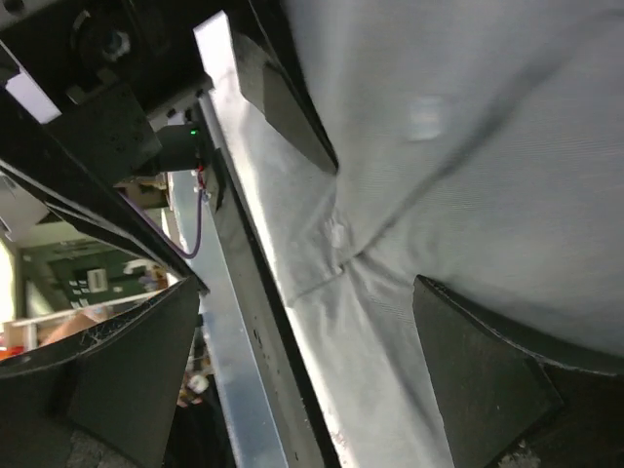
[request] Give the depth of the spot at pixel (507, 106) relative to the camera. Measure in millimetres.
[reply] 117 mm
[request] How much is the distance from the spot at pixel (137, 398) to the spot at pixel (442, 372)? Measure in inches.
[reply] 3.5 in
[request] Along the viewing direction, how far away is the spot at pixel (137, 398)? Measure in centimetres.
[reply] 9.7 cm
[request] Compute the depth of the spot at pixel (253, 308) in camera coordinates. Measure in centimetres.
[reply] 44.2 cm
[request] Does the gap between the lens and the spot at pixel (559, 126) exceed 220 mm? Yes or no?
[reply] no
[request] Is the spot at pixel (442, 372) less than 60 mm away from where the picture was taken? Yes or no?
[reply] no
